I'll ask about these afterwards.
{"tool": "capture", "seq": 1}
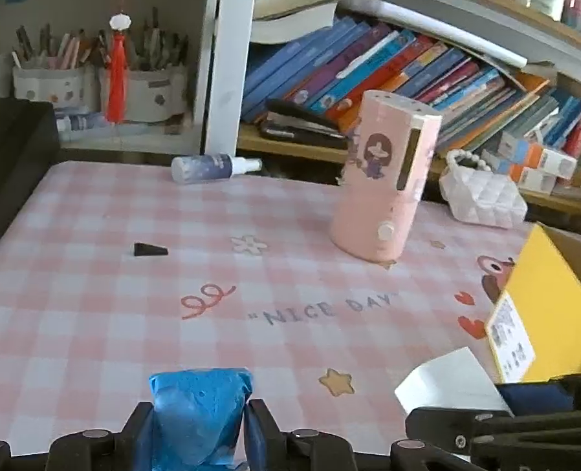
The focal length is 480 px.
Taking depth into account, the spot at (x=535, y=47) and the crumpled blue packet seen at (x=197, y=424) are 38.0in apart.
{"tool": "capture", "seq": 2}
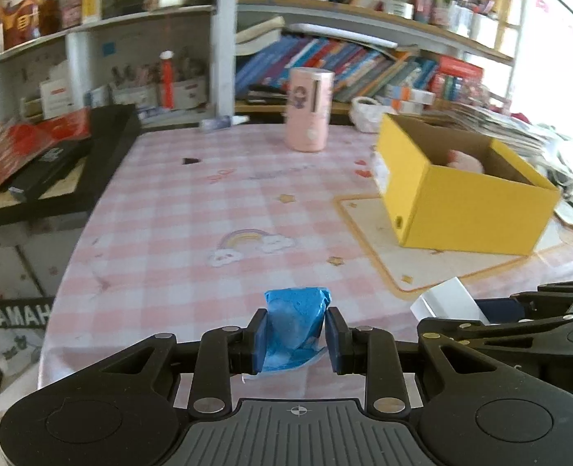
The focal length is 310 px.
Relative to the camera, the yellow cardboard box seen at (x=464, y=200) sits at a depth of 12.6in.
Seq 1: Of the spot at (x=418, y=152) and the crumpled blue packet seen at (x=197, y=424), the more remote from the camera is the spot at (x=418, y=152).
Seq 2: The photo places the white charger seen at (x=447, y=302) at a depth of 7.3in.
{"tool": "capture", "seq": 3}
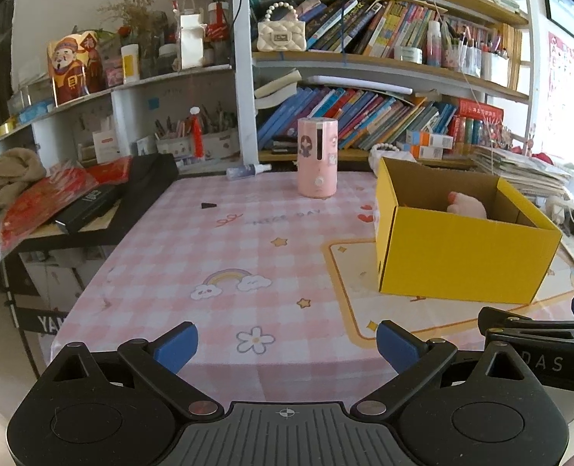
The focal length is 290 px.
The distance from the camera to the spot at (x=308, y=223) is 20.1in.
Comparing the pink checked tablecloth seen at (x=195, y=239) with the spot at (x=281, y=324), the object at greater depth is the pink checked tablecloth seen at (x=195, y=239).
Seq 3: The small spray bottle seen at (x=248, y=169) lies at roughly 28.9in from the camera.
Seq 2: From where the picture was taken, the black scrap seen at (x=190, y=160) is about 21.4in away.
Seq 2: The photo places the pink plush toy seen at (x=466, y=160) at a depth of 18.2in.
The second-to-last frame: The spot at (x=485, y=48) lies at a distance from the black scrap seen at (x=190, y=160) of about 37.4in.
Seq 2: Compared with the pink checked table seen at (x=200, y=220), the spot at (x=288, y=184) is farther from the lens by 3.7in.
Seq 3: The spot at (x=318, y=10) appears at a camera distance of 24.6in.
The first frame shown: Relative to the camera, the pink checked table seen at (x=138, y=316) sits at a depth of 14.1in.
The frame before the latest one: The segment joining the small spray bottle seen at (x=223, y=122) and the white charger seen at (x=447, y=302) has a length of 25.1in.
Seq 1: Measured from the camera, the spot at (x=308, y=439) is 3.9in away.
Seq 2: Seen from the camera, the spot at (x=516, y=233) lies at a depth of 13.8in.
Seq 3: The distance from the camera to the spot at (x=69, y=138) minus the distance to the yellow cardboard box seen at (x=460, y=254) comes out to 25.2in.
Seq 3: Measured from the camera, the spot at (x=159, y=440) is 1.7in away.
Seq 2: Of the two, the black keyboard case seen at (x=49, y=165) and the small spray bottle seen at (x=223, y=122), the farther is the small spray bottle.
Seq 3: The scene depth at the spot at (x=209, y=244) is 18.0in.
